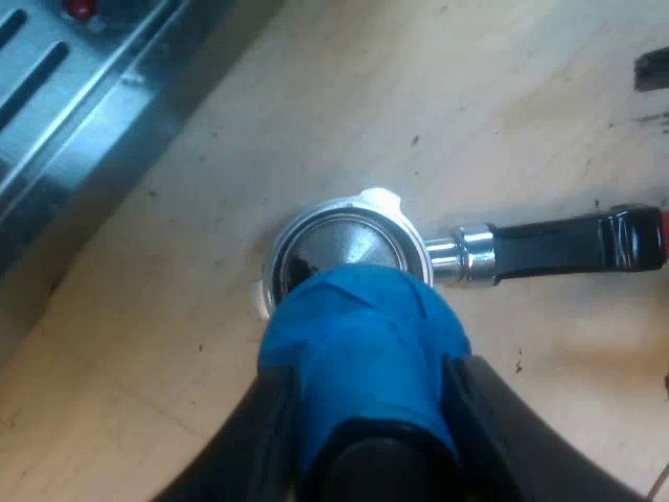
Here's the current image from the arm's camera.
The Euclidean distance from the blue tamper at 361,356 to pixel 342,372 measures 0.006 meters.
Seen from the camera, of the blue tamper at 361,356 and the wooden tabletop at 157,345 the further one is the wooden tabletop.
Seen from the camera, pixel 368,359 lies at a depth of 0.109 meters.
Along the camera's viewing axis, the metal holder at 350,246 is 0.234 meters out.
Of pixel 180,363 and pixel 424,407, the camera is closer to pixel 424,407.
Taking depth into account, pixel 368,359 and the wooden tabletop at 157,345 are 0.154 meters apart.
Pixel 515,327 appears at a camera distance of 0.269 meters.
